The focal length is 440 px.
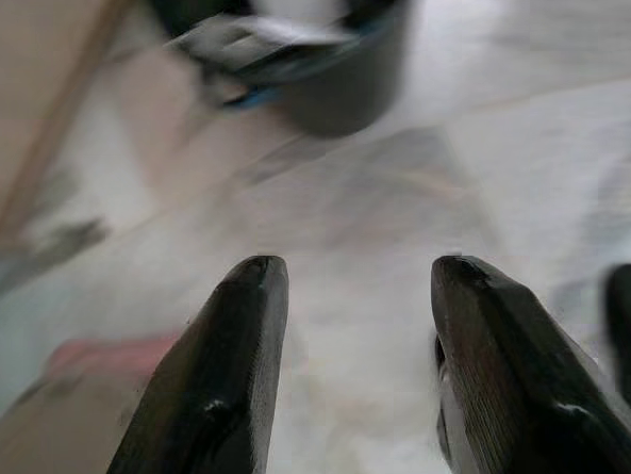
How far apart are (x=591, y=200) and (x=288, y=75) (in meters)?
0.445

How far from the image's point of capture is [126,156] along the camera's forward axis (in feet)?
2.698

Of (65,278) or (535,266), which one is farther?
(65,278)

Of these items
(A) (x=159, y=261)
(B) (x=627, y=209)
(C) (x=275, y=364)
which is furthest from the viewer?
(A) (x=159, y=261)

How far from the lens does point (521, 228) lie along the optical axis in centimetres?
58.8

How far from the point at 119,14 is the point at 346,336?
715 mm

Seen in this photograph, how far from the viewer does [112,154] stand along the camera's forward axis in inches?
32.63

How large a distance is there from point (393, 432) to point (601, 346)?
302 mm

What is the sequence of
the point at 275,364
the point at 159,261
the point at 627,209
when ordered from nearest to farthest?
the point at 275,364
the point at 627,209
the point at 159,261

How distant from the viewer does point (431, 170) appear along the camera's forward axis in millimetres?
626

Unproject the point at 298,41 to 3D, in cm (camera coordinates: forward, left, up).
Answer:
(39.1, 1.5, 17.6)

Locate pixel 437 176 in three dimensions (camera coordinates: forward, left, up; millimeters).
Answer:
(623, -177, 87)

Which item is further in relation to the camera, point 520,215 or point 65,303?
point 65,303

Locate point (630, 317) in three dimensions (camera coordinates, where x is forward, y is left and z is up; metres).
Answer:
(0.536, -0.399, -0.103)

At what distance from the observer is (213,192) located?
769mm

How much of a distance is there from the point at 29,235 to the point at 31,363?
244 mm

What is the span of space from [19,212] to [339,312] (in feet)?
2.061

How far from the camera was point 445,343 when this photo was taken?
0.307ft

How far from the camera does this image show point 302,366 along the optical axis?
25.84 inches

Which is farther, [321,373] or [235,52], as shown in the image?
[321,373]

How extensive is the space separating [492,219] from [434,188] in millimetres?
91

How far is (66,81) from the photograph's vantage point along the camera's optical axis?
2.512 ft

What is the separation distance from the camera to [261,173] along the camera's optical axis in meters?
0.741
